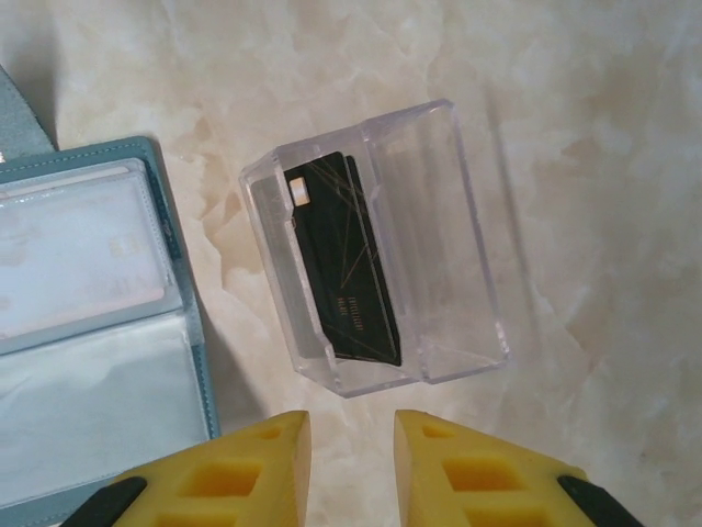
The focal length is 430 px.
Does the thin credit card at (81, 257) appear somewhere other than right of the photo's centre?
Yes.

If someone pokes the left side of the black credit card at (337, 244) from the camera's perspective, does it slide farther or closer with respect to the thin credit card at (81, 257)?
Farther.

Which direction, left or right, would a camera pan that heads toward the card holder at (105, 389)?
Left.

